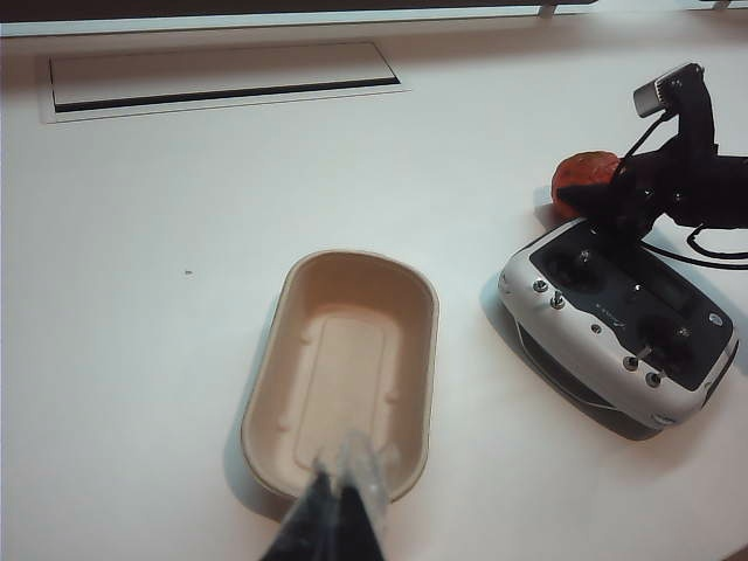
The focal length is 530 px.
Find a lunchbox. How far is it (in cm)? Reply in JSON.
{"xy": [431, 339], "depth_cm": 37.4}
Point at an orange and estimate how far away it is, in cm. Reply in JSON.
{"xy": [582, 175], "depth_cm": 49.6}
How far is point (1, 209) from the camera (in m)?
0.432
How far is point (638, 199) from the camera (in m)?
0.441
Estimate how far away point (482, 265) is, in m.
0.487
